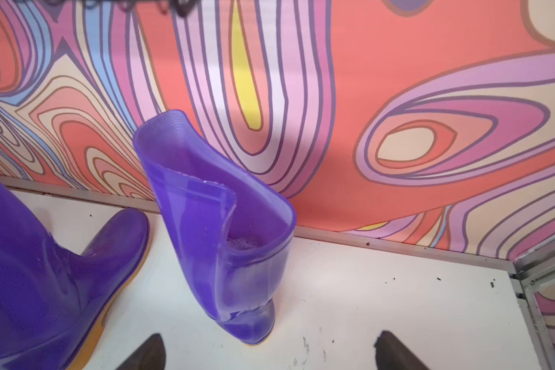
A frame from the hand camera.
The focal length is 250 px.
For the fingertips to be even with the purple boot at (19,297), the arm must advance 119 mm.
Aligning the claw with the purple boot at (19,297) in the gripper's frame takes 252 mm left and 102 mm down.
